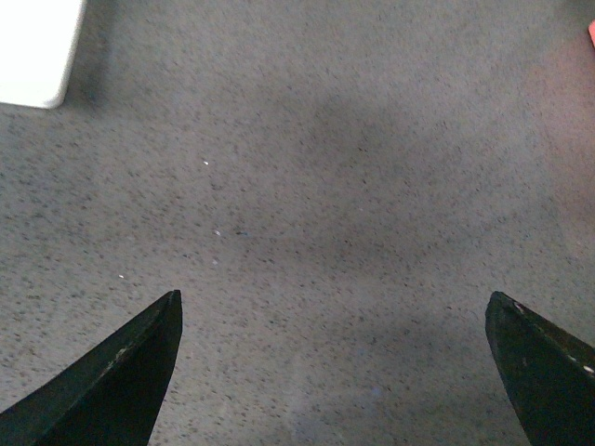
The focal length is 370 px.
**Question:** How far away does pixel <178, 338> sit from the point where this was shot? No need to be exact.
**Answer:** 10 cm

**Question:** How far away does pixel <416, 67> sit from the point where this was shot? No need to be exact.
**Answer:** 42 cm

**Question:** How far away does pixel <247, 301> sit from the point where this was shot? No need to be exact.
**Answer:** 28 cm

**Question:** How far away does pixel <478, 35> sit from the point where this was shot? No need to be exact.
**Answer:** 48 cm

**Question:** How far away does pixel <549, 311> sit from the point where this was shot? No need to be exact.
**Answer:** 35 cm

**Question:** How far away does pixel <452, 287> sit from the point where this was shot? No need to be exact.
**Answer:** 33 cm

